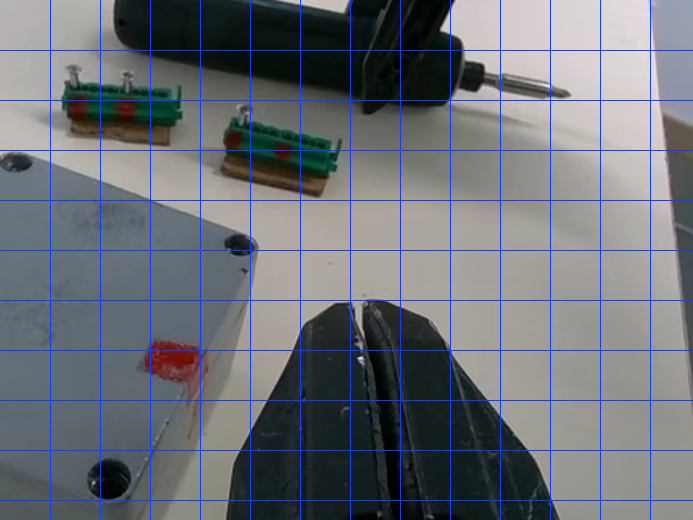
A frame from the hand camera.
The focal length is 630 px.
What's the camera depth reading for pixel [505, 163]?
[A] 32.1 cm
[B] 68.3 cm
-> A
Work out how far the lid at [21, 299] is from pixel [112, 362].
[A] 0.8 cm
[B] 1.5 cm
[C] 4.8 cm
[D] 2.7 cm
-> D
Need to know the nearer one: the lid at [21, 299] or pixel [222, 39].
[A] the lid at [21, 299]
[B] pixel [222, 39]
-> A
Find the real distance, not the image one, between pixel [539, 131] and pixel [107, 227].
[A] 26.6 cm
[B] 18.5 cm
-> A
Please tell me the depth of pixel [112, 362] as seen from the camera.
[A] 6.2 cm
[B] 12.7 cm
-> B
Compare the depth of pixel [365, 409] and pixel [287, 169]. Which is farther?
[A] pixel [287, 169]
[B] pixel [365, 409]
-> A
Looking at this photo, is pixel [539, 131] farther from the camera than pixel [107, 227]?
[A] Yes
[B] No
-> A
